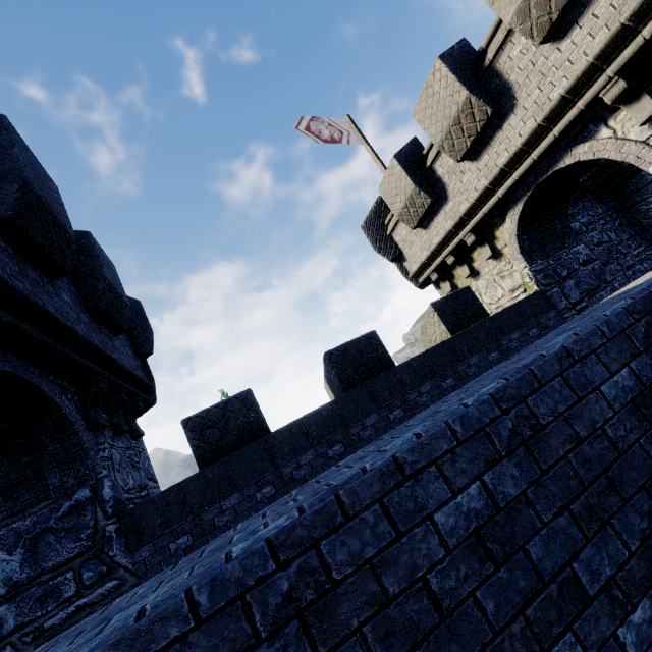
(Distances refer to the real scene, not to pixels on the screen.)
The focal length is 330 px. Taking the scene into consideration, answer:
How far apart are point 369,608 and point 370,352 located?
5.42 meters

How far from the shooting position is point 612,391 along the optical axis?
2766 mm

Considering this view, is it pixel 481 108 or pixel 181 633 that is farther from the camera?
pixel 481 108

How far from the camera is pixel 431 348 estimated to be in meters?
6.75

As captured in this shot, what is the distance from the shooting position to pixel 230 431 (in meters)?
6.00

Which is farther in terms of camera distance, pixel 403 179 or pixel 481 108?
pixel 403 179

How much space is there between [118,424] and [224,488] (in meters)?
2.81

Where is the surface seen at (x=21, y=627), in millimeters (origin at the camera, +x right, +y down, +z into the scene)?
(-3800, 3762, 4074)

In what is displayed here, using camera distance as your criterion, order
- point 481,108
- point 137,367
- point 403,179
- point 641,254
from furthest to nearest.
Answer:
1. point 641,254
2. point 403,179
3. point 137,367
4. point 481,108

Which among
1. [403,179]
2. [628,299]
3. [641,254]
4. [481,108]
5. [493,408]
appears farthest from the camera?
[641,254]

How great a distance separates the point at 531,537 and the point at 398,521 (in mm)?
941

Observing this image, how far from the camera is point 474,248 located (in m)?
9.41

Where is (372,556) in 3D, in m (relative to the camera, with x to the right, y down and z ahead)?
(0.28, 1.39, 1.96)

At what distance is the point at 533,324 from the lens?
7512 mm

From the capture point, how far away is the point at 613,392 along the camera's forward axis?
276cm

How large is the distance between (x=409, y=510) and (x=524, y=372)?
1475mm

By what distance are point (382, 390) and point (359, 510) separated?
4242mm

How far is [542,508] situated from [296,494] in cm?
176

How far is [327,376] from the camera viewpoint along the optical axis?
23.9ft

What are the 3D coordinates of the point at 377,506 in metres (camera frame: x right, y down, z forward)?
(0.33, 1.15, 2.07)

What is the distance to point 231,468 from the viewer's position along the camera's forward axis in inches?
205

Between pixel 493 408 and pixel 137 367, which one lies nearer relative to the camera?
pixel 493 408

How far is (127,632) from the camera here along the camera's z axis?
1635 mm
